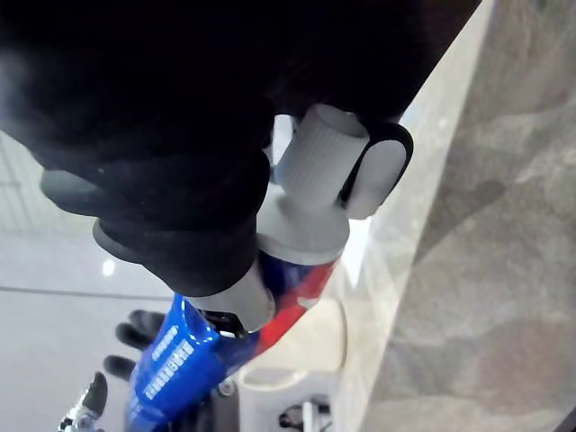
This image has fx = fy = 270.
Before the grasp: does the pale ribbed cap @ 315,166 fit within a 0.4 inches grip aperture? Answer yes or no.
No
